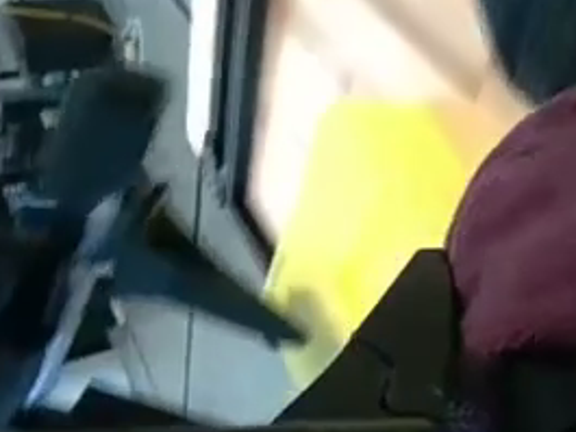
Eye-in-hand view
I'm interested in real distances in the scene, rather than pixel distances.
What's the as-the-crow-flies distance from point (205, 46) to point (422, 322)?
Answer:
0.713 m
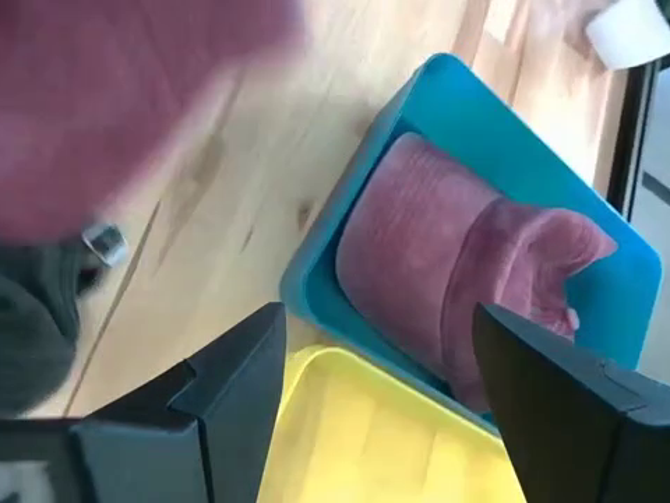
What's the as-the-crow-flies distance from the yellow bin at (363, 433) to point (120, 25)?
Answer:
0.292 m
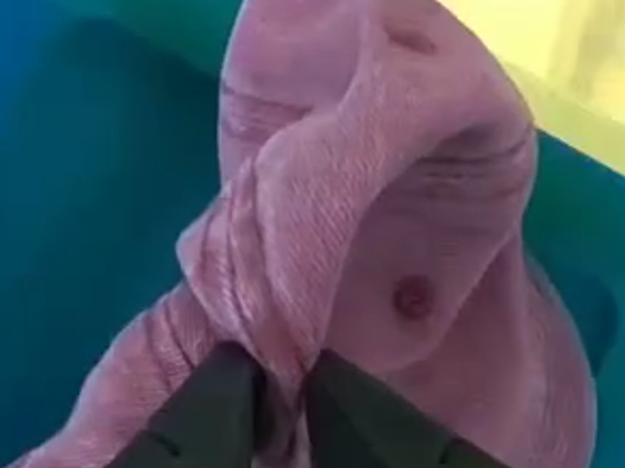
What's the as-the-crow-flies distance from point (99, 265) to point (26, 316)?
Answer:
0.030 m
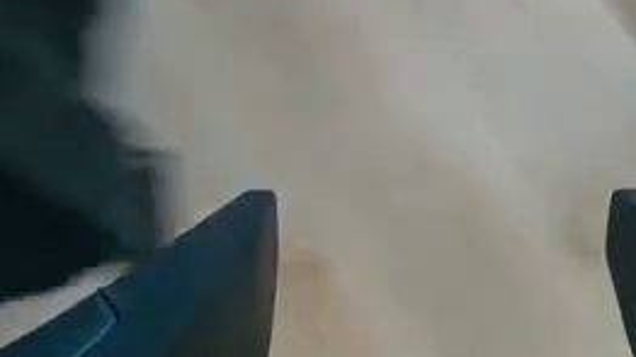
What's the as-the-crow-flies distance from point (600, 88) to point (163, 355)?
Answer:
0.122 m
